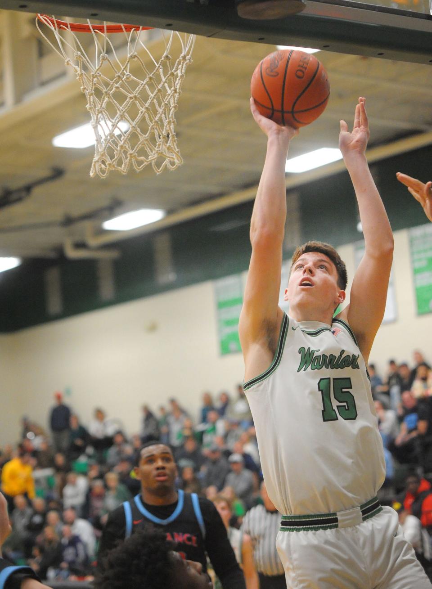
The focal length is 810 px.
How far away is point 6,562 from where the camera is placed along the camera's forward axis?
2.10 m

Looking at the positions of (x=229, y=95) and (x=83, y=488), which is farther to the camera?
(x=83, y=488)

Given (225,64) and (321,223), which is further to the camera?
(321,223)

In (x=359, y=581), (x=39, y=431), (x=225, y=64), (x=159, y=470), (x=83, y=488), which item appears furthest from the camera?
(x=39, y=431)

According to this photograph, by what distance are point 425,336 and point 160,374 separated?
676 centimetres

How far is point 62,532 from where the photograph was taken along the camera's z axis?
12688 mm

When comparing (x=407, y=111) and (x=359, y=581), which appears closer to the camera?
(x=359, y=581)

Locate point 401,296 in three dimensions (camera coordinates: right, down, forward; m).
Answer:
(3.08, 0.04, 13.40)

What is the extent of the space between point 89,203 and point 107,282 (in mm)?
2887

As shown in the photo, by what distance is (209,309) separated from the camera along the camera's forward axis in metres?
16.9

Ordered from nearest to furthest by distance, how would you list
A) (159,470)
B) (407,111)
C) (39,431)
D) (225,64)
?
(159,470) → (225,64) → (407,111) → (39,431)

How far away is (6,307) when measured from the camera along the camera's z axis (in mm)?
20766

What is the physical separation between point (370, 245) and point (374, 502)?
92 cm

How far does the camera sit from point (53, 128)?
12.2m

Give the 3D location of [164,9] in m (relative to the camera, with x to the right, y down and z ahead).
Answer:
(-0.19, -1.02, 2.87)

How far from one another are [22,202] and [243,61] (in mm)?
6870

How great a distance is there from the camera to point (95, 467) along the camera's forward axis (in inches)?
597

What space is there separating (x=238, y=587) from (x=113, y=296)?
603 inches

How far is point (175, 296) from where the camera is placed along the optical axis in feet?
57.8

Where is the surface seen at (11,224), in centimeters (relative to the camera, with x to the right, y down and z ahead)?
(-436, -150, 1717)

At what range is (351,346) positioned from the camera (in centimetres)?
283

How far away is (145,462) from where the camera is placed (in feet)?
14.1

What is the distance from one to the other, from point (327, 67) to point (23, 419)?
44.2 ft
